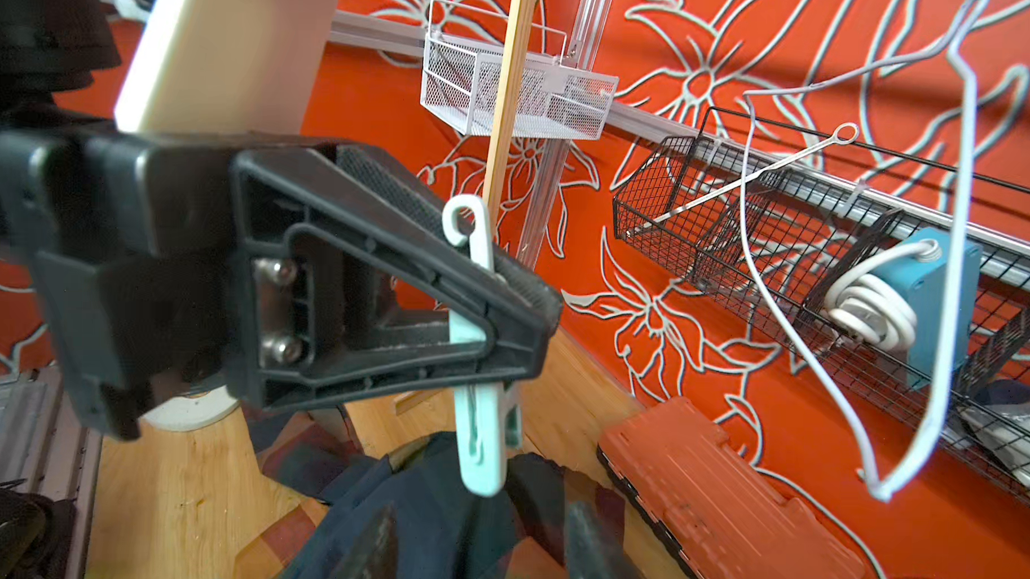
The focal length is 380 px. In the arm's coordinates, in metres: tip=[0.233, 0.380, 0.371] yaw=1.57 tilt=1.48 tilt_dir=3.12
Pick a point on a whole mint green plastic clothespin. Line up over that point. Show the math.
Whole mint green plastic clothespin: at (482, 445)
Spot straight below the gripper: below the image
Error right in the image ≈ -0.003 m
Error up in the image ≈ 0.015 m
Image right, in the arm's axes = (cos(yaw), sin(yaw)) = (cos(1.57), sin(1.57)) = (0.001, 1.000)
Image up, in the arm's axes = (-sin(yaw), cos(yaw)) = (-1.000, 0.001)
Move = error right × image right + error up × image up = -0.003 × (0.001, 1.000) + 0.015 × (-1.000, 0.001) = (-0.015, -0.003) m
Target = tip + move = (0.233, 0.380) + (-0.015, -0.003) = (0.218, 0.377) m
Distance to move = √((-0.015)² + (-0.003)²) = 0.015 m
Lined up already (within 0.02 m)? 0.015 < 0.02, so yes
